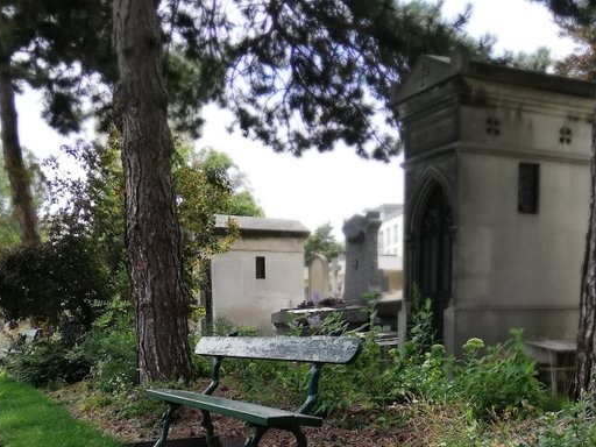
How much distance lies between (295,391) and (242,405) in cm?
164

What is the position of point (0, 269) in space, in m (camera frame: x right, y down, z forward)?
(-4.82, 0.75, 9.99)

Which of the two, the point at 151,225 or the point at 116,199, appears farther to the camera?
the point at 116,199

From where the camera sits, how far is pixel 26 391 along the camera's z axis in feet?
26.3

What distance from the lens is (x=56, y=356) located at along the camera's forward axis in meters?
9.10

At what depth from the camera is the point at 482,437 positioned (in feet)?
11.4

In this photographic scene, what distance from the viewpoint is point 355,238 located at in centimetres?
1361

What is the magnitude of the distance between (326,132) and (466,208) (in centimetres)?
571

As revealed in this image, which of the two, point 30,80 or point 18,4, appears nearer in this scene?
point 18,4

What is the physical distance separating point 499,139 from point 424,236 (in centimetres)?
151

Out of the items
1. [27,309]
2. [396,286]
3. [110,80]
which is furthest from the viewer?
[396,286]

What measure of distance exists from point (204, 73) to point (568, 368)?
8280 mm

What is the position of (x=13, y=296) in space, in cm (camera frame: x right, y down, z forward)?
(-465, 119, 1008)

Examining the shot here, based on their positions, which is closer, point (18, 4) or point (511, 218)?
point (511, 218)

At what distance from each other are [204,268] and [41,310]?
3.56 m

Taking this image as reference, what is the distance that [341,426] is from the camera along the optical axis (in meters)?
4.75

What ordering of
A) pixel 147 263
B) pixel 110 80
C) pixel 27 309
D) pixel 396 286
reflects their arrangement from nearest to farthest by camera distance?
pixel 147 263 → pixel 27 309 → pixel 110 80 → pixel 396 286

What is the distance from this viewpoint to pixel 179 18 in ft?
36.5

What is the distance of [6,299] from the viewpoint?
1010cm

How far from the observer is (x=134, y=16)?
267 inches

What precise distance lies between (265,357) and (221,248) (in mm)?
7843

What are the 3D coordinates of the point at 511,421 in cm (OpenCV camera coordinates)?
(133, 123, 395)

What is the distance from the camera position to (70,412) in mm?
6590
